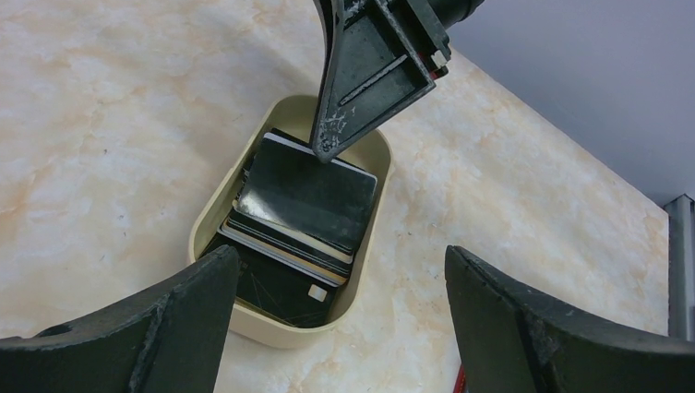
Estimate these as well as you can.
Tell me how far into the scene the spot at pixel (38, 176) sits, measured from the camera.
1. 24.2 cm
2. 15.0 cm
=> 1. 24.2 cm
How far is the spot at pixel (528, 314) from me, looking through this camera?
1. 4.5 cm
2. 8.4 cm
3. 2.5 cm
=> 2. 8.4 cm
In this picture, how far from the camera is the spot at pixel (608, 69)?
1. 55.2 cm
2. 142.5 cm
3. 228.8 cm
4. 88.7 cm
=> 1. 55.2 cm
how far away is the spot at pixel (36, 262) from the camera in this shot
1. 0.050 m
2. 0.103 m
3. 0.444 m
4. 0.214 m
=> 4. 0.214 m
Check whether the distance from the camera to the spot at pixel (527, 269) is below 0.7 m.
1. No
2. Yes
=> 2. Yes
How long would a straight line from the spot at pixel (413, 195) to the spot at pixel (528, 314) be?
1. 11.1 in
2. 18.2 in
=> 1. 11.1 in
